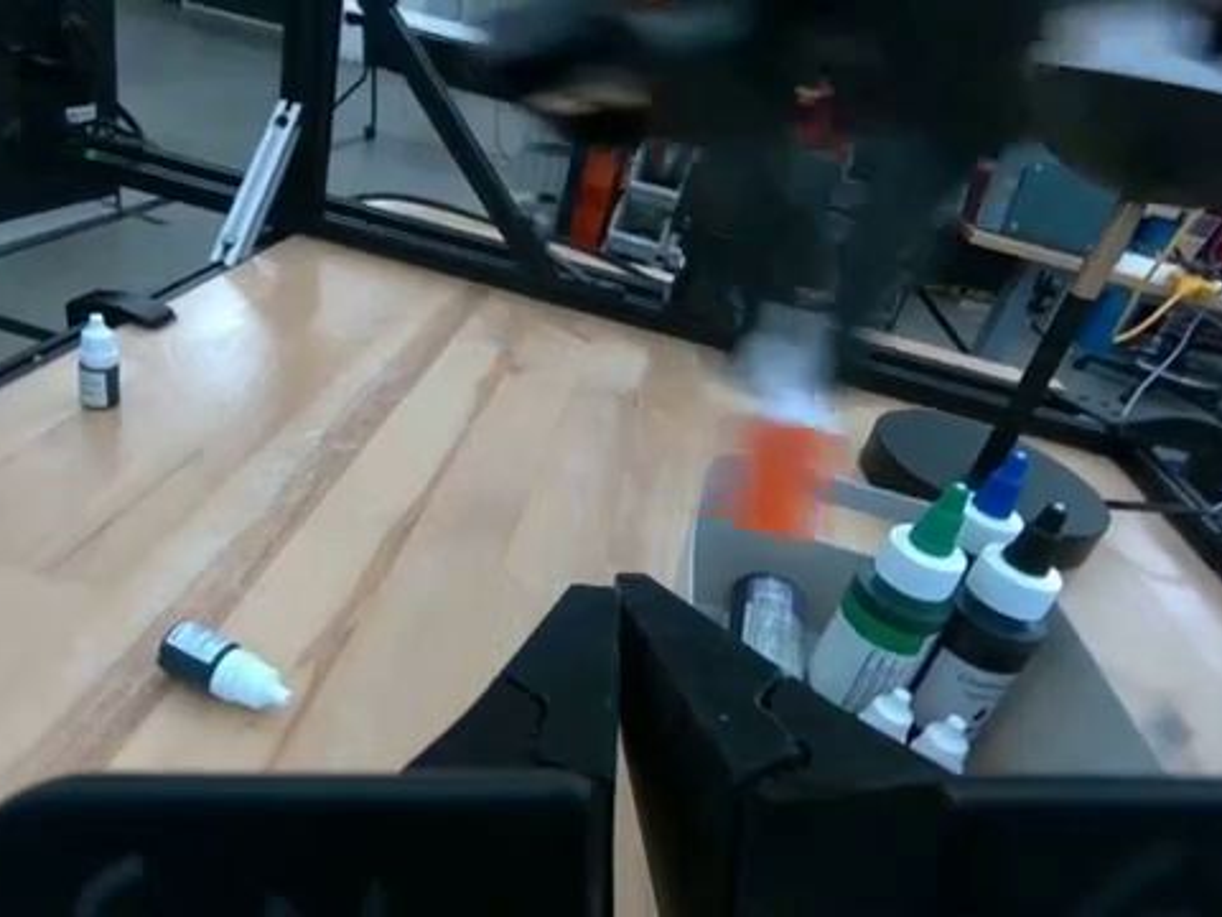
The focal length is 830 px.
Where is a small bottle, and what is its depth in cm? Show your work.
Position in the image: (98, 345)
Opposite edges: (99, 314), (99, 408)
Span in pixels = 408 - 314 = 94 px
Real span ≈ 4.8 cm
Depth = focal length · real span / span in pixels = 830 · 4.8 / 94 = 42.4 cm
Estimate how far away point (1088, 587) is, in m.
0.48
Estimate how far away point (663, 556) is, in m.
0.42
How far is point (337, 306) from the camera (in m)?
0.60
